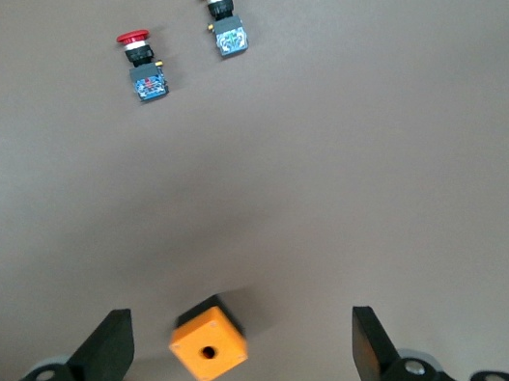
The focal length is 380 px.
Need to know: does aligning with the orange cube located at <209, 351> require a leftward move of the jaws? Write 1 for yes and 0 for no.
1
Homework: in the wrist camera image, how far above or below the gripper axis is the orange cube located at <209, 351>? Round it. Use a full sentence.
In the tool frame, the up-or-down offset from the tool line to the orange cube located at <209, 351> is 8 inches down.
